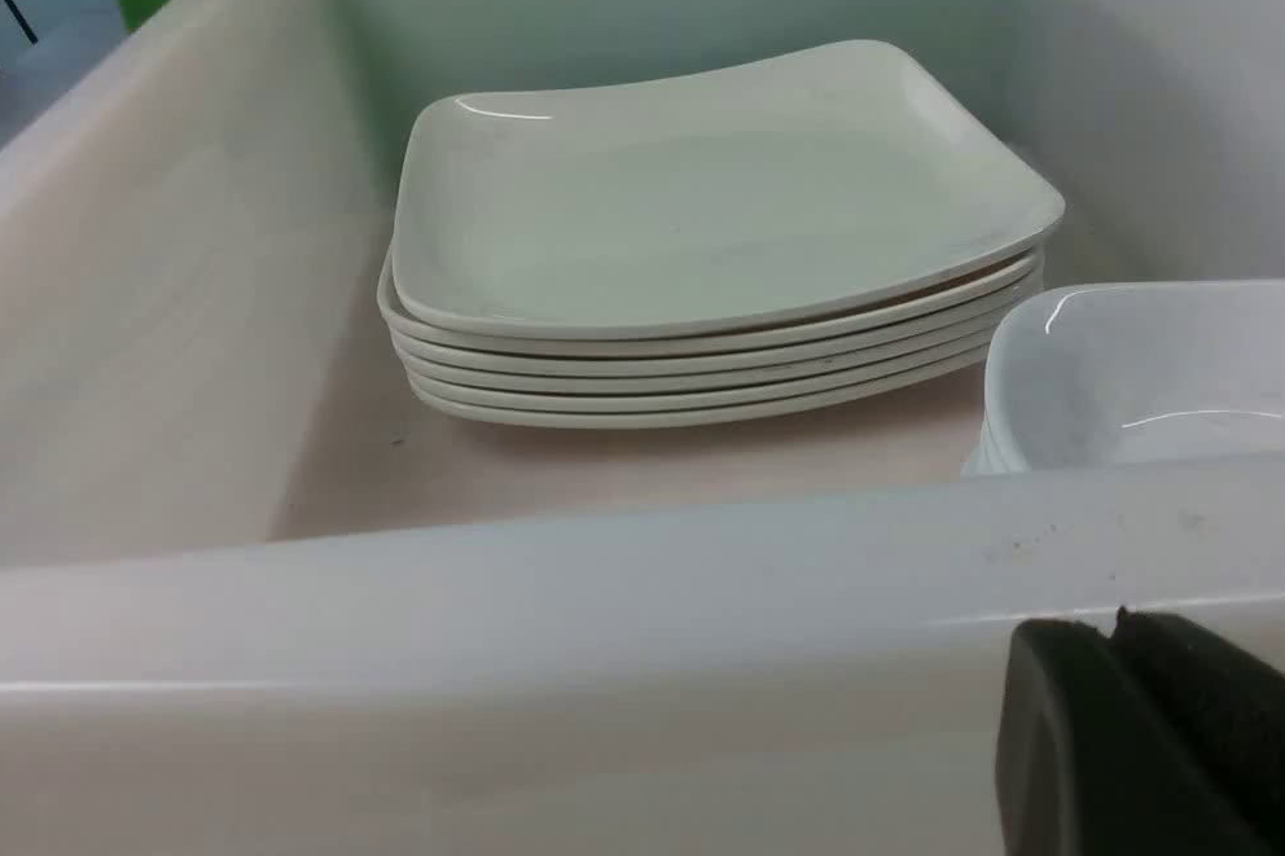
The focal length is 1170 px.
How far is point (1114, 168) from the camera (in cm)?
48.4
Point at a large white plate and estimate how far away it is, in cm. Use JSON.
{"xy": [777, 191], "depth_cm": 46.3}
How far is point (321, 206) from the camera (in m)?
0.487
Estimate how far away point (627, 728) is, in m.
0.145
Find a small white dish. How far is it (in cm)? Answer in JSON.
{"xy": [1145, 372], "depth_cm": 29.7}
